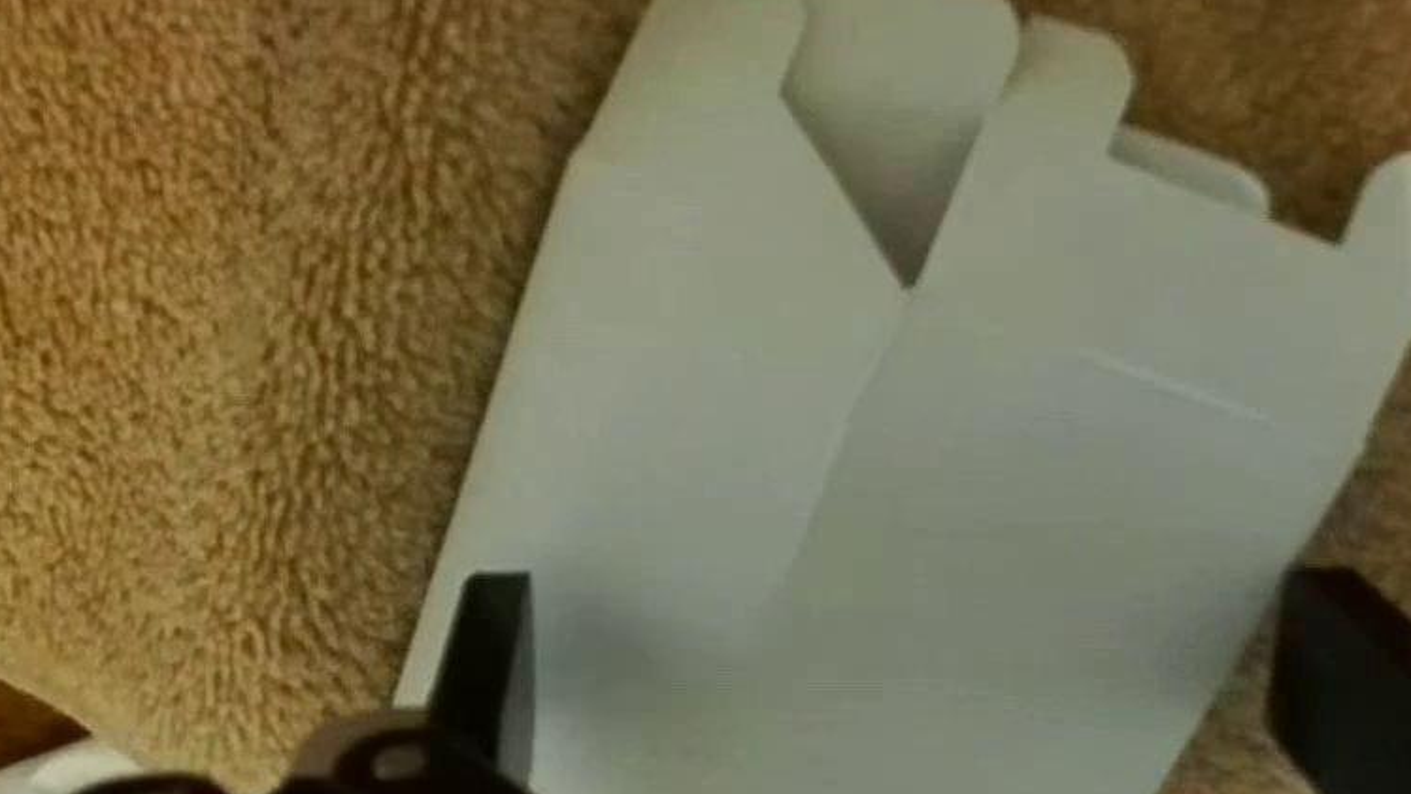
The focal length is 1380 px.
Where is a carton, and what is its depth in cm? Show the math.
Location: (946, 500)
Edge pixels: (532, 266), (1266, 610)
Apparent size = sqrt((1266 - 532)^2 + (610 - 266)^2) = 811 px
True size: about 8.9 cm
Distance from the camera = focal length * true size / apparent size = 1380 * 8.9 / 811 = 15.1 cm
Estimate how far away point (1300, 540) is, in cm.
14.9
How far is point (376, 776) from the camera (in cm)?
11.3
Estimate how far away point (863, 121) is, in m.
0.14
